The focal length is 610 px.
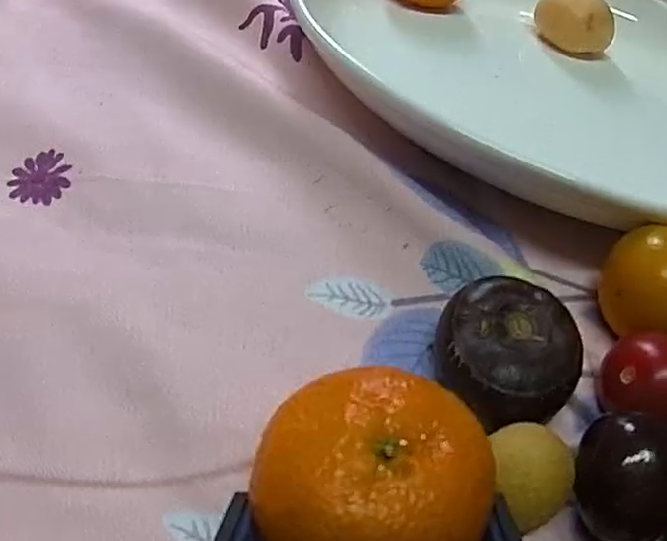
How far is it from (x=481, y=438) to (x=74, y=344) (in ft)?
0.364

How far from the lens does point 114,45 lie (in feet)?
0.843

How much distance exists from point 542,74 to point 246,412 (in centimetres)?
21.9

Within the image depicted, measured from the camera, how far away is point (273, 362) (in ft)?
0.524

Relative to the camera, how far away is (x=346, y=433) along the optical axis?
0.098m

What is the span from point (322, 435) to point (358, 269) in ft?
0.298

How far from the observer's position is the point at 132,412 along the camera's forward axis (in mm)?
145

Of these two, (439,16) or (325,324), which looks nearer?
(325,324)

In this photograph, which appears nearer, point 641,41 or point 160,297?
point 160,297

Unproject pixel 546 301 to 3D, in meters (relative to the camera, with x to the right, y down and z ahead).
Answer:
(0.058, 0.008, 0.159)

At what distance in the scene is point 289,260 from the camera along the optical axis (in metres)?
0.183

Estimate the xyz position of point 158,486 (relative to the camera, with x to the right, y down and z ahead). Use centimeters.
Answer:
(-4.2, 5.0, 13.3)

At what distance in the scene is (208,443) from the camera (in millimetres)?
142

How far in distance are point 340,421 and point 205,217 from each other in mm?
109

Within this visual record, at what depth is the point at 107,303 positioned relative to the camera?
166 millimetres

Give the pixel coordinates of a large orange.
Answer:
(372,484)

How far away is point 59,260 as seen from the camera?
17.5cm

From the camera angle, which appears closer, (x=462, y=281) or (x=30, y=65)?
(x=462, y=281)
